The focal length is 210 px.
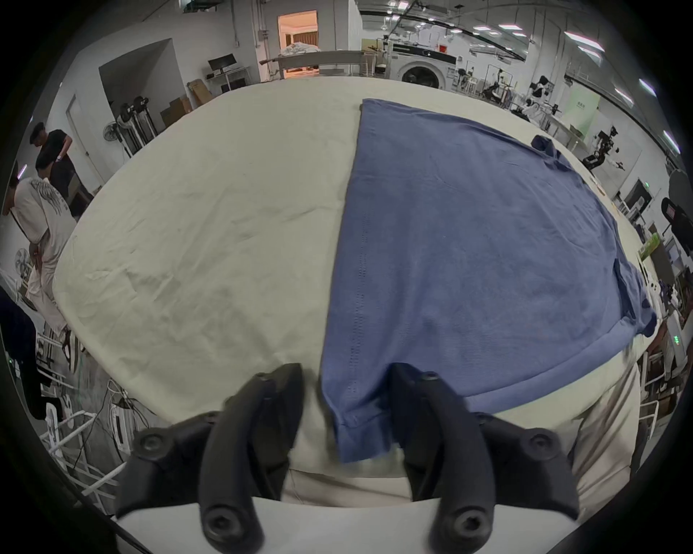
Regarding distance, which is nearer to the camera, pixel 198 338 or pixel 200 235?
pixel 198 338

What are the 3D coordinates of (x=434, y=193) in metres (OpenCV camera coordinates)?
(0.084, -0.081, 0.176)

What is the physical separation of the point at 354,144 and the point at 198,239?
20.4 centimetres

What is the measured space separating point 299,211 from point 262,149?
0.146 meters

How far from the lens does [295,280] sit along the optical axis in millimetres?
130

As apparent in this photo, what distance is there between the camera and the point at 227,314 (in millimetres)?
120

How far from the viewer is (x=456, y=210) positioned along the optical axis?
6.59 inches

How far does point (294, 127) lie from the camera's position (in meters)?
0.251

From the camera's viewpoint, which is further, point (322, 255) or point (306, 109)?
point (306, 109)

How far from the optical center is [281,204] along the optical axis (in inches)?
6.34

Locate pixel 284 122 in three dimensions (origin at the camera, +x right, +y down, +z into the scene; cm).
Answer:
(-10.6, -26.2, 26.9)

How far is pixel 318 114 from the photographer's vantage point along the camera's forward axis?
282 mm

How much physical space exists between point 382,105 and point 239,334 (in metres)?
0.447

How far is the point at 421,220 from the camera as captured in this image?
159 mm

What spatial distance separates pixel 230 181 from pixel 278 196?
73 millimetres

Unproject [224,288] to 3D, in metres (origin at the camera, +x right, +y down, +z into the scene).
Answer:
(-0.085, 0.008, 0.126)

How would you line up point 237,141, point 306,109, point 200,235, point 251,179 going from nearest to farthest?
1. point 200,235
2. point 251,179
3. point 237,141
4. point 306,109

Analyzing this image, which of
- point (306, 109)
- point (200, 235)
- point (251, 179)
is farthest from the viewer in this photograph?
point (306, 109)

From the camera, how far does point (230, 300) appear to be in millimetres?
123

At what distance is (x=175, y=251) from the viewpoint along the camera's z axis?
137 millimetres

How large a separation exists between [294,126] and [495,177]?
30.2cm

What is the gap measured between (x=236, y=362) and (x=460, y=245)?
0.625ft

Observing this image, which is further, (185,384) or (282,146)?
(282,146)
